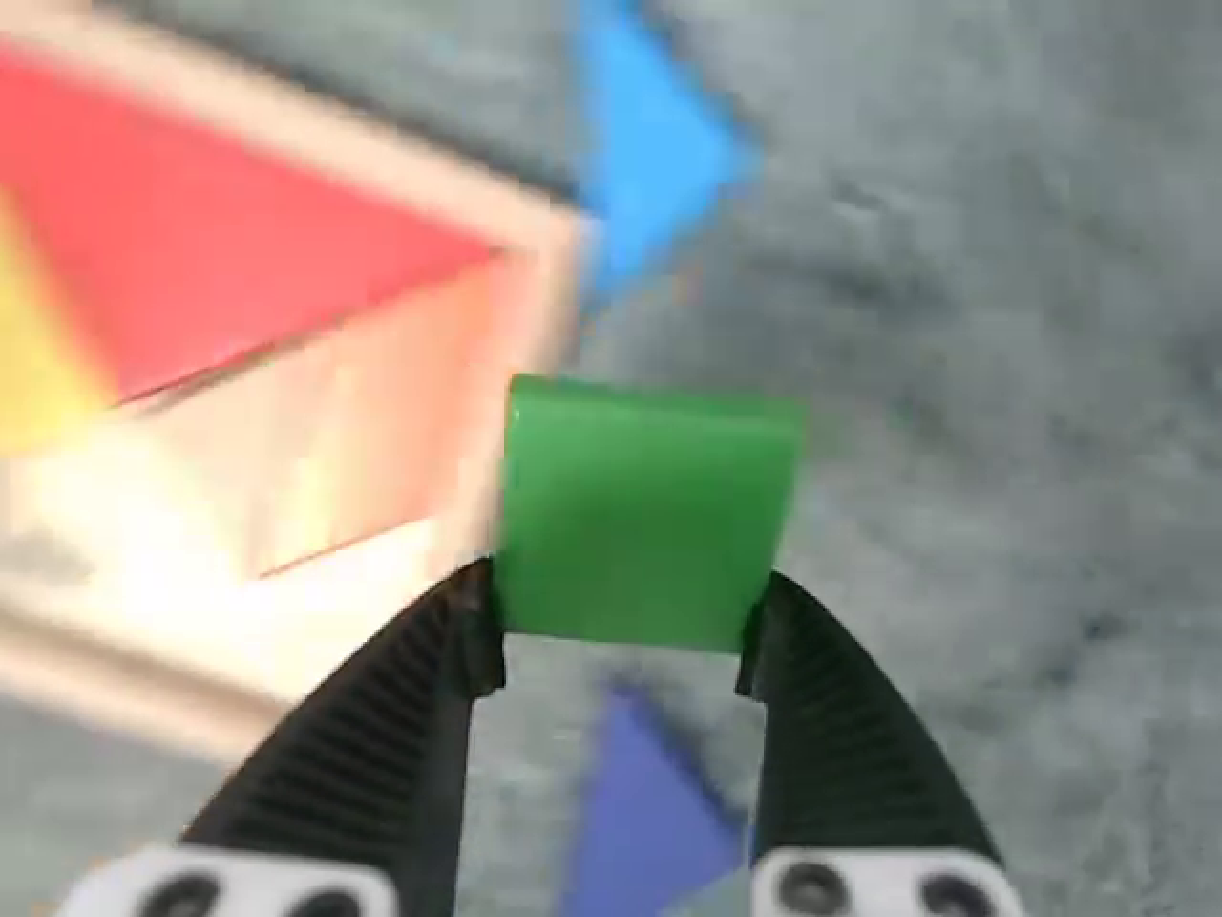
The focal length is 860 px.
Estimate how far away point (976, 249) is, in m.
0.145
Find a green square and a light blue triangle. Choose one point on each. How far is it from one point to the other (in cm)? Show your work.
Green square: at (640, 512), depth ≈ 11.6 cm
Light blue triangle: at (650, 144), depth ≈ 13.3 cm
Gap across the image ≈ 5.5 cm
Depth gap = 13.3 - 11.6 = 1.7 cm
Total distance = sqrt(gap across the image^2 + depth gap^2) = sqrt(5.5^2 + 1.7^2) = 5.8 cm
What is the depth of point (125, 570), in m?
0.161
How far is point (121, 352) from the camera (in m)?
0.141
